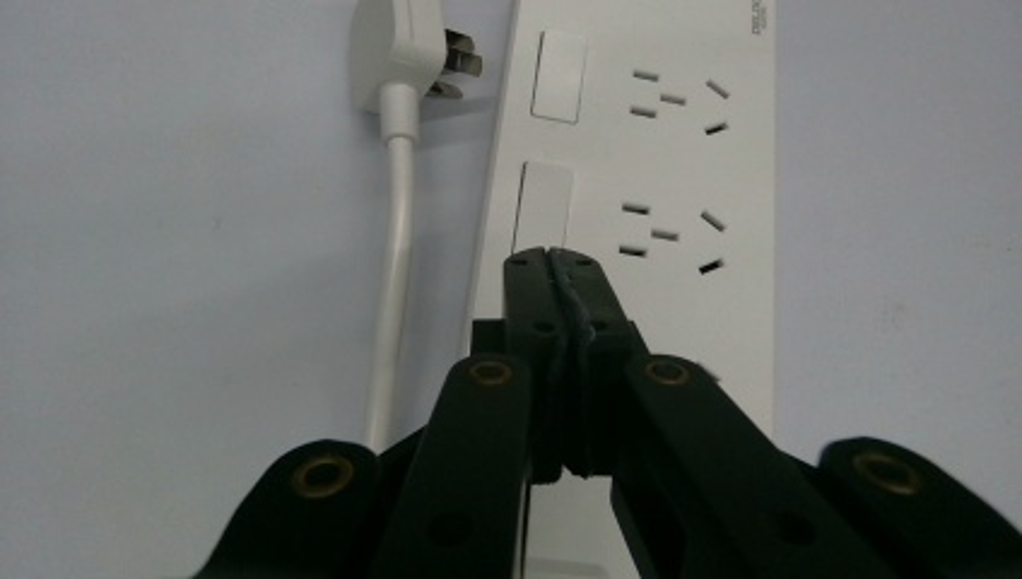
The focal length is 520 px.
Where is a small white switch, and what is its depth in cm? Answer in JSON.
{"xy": [562, 47], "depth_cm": 15.8}
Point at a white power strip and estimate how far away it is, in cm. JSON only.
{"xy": [632, 165], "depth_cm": 15.3}
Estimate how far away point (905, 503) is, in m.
0.055
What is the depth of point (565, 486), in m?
0.130
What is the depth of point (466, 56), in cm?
16.1
